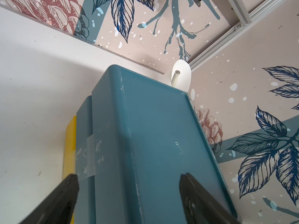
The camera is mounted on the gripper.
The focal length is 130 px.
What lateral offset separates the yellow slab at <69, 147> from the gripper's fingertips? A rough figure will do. Left: 11 cm
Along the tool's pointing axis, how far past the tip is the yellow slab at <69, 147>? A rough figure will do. 13 cm
